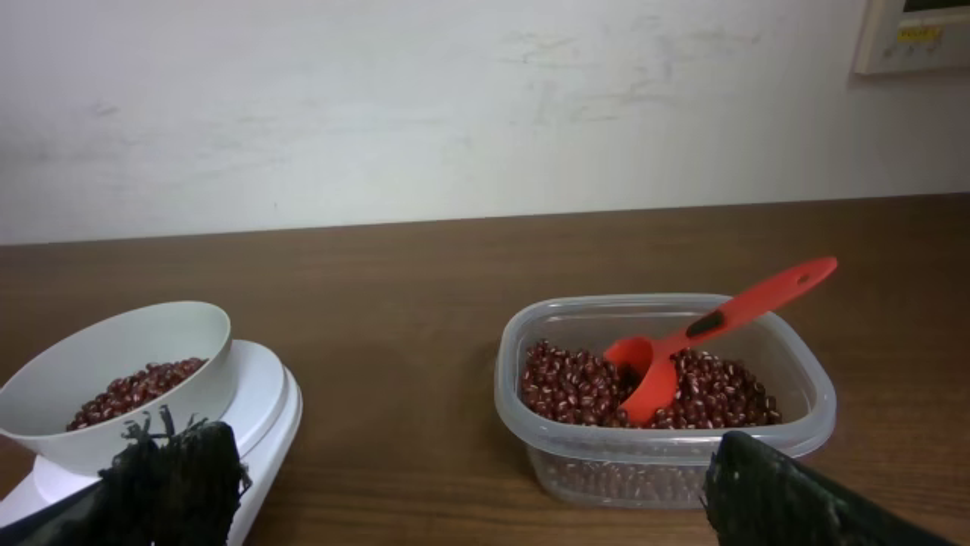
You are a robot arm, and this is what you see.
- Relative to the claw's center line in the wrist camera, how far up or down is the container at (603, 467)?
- 0.114 m down
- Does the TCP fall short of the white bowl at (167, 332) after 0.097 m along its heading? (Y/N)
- Y
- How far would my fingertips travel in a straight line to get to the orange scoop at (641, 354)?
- 0.223 m
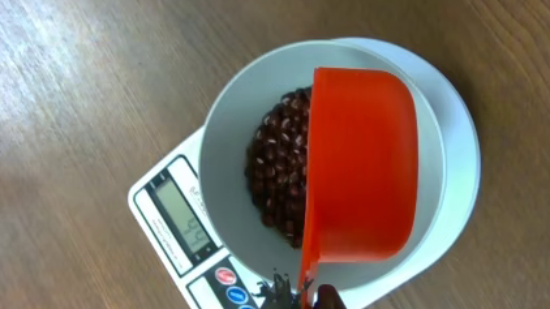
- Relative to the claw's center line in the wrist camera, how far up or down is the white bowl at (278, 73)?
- 0.015 m up
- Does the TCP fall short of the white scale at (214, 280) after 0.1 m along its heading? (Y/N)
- Y
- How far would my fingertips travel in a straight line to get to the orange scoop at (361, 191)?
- 0.028 m
